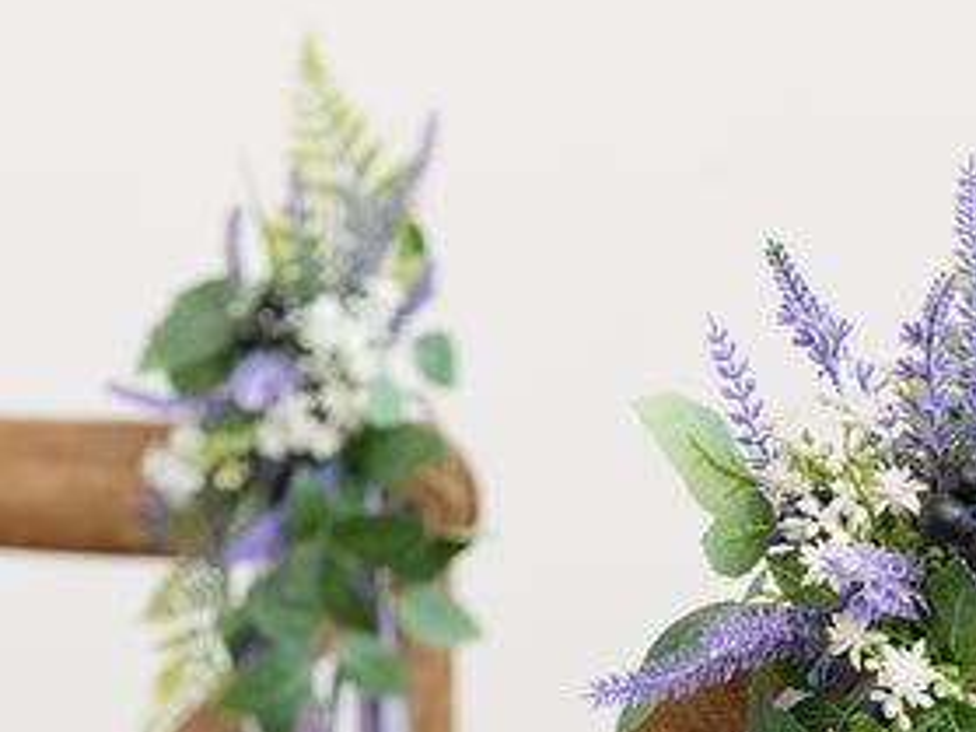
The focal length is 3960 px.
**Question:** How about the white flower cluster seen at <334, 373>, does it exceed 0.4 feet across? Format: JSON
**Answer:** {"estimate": false}

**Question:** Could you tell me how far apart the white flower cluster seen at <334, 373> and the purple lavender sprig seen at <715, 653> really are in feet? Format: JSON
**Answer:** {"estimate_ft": 2.2}

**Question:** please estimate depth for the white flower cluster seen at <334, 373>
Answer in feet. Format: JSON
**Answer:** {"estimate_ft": 5.5}

